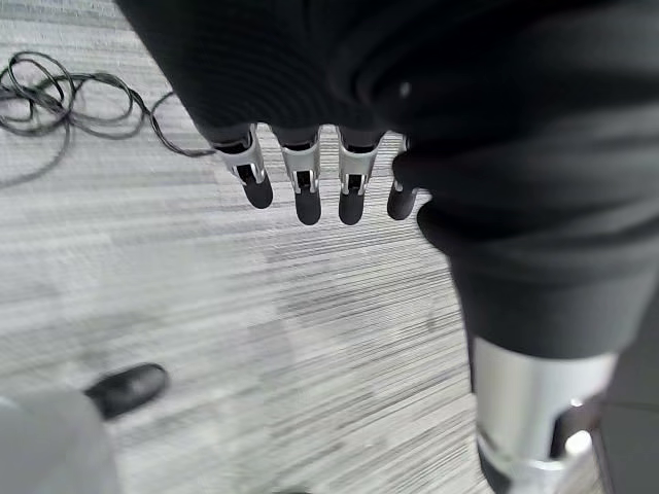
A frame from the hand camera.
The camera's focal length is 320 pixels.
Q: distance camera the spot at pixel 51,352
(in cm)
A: 44.6 cm.
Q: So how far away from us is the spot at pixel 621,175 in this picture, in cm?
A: Estimated at 5.1 cm.
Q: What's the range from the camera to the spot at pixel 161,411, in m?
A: Depth: 0.491 m.
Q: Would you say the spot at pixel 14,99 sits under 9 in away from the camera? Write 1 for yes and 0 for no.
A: 0
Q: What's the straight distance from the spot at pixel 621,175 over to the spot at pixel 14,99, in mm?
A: Just about 705 mm.
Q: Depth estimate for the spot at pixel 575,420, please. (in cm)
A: That's 8.1 cm.
